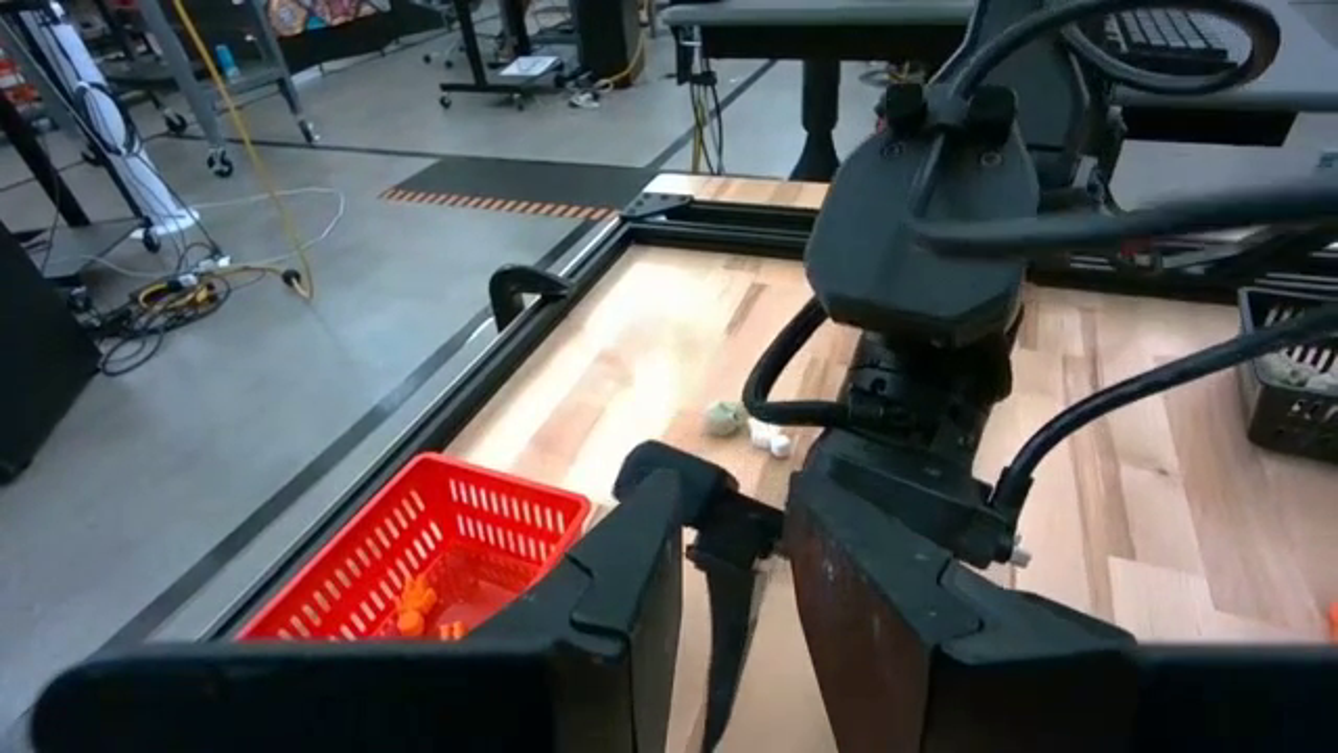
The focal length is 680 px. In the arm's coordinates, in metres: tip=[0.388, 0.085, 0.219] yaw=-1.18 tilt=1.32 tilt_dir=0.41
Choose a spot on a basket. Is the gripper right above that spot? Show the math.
Basket: at (408, 563)
Spot straight below the gripper: below the picture
Error right in the picture: about -0.173 m
Error up in the picture: about 0.168 m
Picture right, in the arm's axes = (cos(yaw), sin(yaw)) = (cos(-1.18), sin(-1.18)) = (0.381, -0.925)
Picture up, in the arm's axes = (-sin(yaw), cos(yaw)) = (0.925, 0.381)
Move = error right * picture right + error up * picture up = -0.173 * (0.381, -0.925) + 0.168 * (0.925, 0.381) = (0.089, 0.224) m
Goal = tip + move = (0.388, 0.085) + (0.089, 0.224) = (0.477, 0.309) m
Distance to move = sqrt(0.089^2 + 0.224^2) = 0.241 m
Lined up (within 0.02 m)? 0.241 >= 0.02, so no
